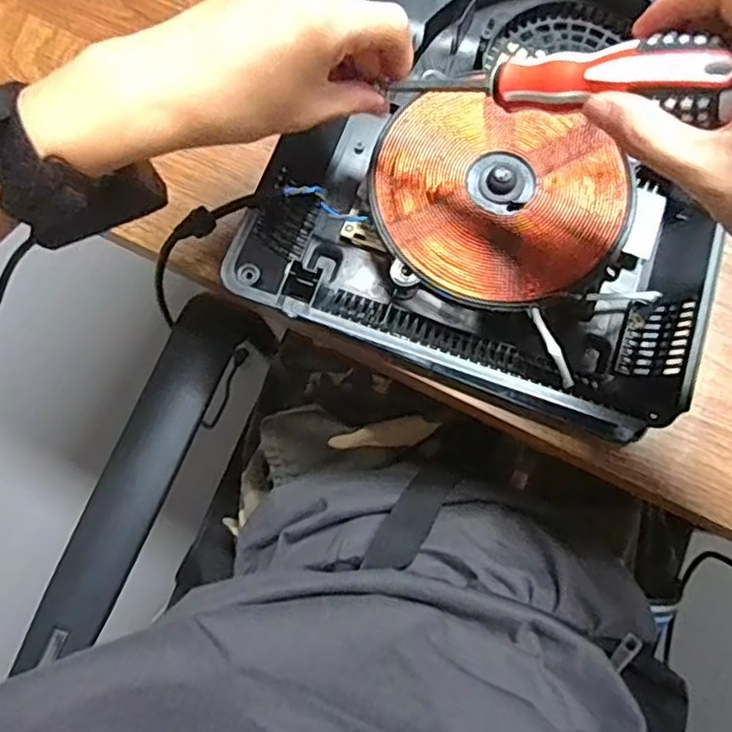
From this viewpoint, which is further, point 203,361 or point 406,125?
point 203,361

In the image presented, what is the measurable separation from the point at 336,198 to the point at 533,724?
338mm

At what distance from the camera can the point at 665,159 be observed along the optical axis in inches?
9.83

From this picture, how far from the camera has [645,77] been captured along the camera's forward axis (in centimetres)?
25.4

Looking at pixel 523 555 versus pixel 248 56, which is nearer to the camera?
pixel 248 56

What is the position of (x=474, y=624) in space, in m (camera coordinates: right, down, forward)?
(0.071, 0.166, 0.426)

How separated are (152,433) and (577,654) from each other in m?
0.34

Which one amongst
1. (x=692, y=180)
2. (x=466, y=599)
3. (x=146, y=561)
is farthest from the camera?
(x=146, y=561)

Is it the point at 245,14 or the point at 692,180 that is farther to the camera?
the point at 245,14

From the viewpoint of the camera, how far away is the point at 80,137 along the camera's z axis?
0.28m

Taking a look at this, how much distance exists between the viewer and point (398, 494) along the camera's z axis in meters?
0.50

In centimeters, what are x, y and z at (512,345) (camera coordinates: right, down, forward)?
(9.1, -1.3, 40.2)

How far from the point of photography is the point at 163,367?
0.51 m

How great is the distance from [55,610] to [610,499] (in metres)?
0.43

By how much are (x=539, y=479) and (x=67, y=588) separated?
368 millimetres

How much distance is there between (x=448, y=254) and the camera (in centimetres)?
38.0

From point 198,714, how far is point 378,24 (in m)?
0.33

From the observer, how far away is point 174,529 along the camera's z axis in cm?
68.5

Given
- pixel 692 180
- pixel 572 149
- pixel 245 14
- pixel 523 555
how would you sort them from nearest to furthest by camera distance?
pixel 692 180 → pixel 245 14 → pixel 572 149 → pixel 523 555

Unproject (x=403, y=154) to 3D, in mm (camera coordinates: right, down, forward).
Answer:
(24, -131, 393)

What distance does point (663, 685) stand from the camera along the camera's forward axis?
523mm

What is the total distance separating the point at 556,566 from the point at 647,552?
4.81 inches

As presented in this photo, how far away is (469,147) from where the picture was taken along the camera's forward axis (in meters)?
0.39
